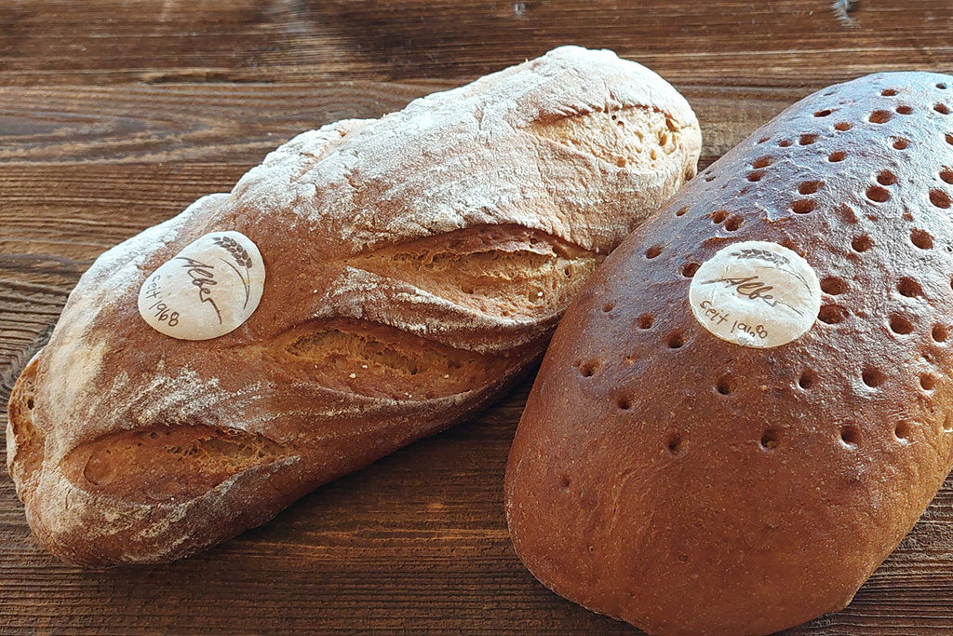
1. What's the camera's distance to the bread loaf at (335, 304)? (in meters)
0.421 meters
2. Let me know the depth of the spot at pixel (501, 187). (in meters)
0.442 meters
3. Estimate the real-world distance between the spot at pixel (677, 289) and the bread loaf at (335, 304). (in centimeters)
12.0 centimeters
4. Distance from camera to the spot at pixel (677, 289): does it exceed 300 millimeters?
Yep
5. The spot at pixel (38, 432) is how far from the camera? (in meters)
0.435 meters
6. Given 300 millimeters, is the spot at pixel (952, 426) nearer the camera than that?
Nope
